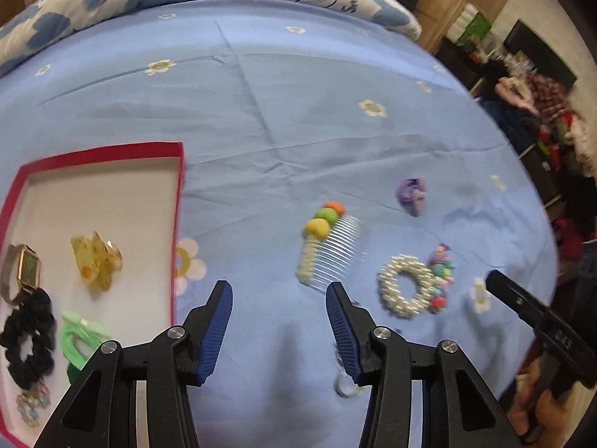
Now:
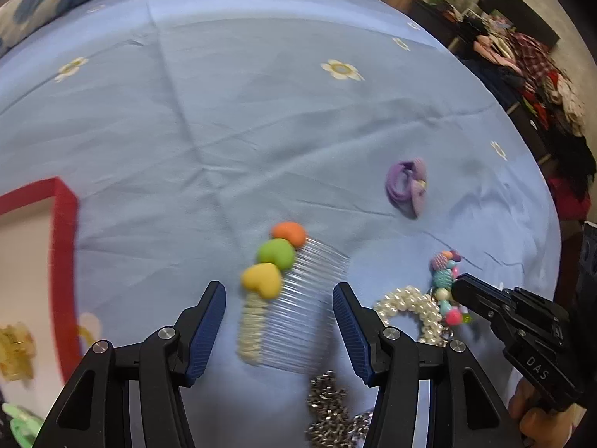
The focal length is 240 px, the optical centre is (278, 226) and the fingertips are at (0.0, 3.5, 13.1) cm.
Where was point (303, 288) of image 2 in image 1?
[341, 239]
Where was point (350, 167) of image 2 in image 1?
[373, 176]
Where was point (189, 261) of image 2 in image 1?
[271, 214]
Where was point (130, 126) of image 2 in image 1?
[225, 124]
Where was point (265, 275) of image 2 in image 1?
[320, 224]
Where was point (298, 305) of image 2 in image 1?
[337, 248]
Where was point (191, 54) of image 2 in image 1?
[265, 81]
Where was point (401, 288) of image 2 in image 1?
[404, 254]
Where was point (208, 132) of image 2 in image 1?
[283, 140]
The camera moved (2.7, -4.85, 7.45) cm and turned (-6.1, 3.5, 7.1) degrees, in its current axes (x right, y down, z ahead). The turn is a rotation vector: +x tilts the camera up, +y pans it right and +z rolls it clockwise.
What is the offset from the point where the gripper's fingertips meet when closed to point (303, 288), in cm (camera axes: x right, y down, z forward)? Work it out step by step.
In image 1: (341, 239)
Lens distortion: small
Without the rotation = (341, 239) rotated by (6.1, -3.5, -7.1) degrees = (325, 207)
Shift in y = 207 - 288 = -81 px
Pixels from centre = 207 - 226 = -19 px
Depth = (focal length × move down - pixels from centre × move ahead) / shift = (240 × (-4.85) - (-19) × 7.45) / (-81) = (-1164 - (-141.55)) / (-81) = -1022.45 / (-81) = 12.6 cm
Right of the camera = (x - centre x) × depth / focal length = (303 - 278) × 12.6 / 240 = 1.3 cm
Down from the camera = (y - centre y) × depth / focal length = (288 - 226) × 12.6 / 240 = 3.3 cm
From the fingertips = (right, down, depth) - fingertips = (1.3, 3.3, 12.6) - (0.0, 3.5, 13.1) = (1.3, -0.2, -0.5) cm
Is that point where the fingertips would close? yes
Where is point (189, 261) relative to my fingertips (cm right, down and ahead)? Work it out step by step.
In image 1: (271, 214)
Lens distortion: small
Without the rotation = (271, 214) rotated by (6.1, -3.5, -7.1) degrees = (253, 190)
Shift in y = 190 - 261 = -71 px
Pixels from centre = 190 - 226 = -36 px
Depth = (focal length × move down - pixels from centre × move ahead) / shift = (240 × (-4.85) - (-36) × 7.45) / (-71) = (-1164 - (-268.2)) / (-71) = -895.8 / (-71) = 12.6 cm
Right of the camera ≈ -5.0 cm
Down from the camera ≈ 2.0 cm
From the fingertips = (right, down, depth) - fingertips = (-5.0, 2.0, 12.6) - (0.0, 3.5, 13.1) = (-5.0, -1.5, -0.5) cm
Is that point where the fingertips would close? maybe
